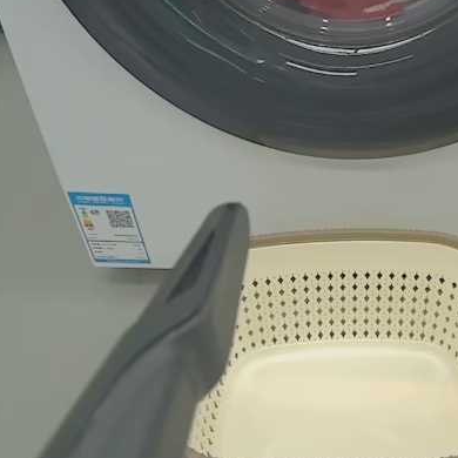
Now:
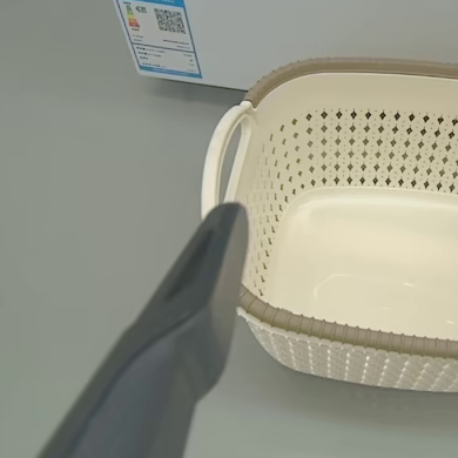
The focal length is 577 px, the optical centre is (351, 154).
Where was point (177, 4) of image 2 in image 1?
[126, 204]
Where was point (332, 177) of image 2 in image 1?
[270, 338]
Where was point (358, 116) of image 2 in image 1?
[285, 281]
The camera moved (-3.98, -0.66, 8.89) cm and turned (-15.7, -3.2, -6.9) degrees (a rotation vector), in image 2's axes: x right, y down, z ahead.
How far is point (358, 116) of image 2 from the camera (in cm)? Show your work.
Same point in image 1: (285, 281)
Lens distortion: small
With the camera's turn undone = (285, 281) rotated by (15.7, 3.2, 6.9) degrees = (314, 114)
Disparity in x = 314 - 358 = -44 px
Pixels from centre = 314 - 351 = -37 px
Depth = (focal length * move right - pixels from centre * move ahead) / disparity = (577 * (-3.98) - (-37) * 8.89) / (-44) = (-2296.46 - (-328.93)) / (-44) = -1967.53 / (-44) = 44.7 cm
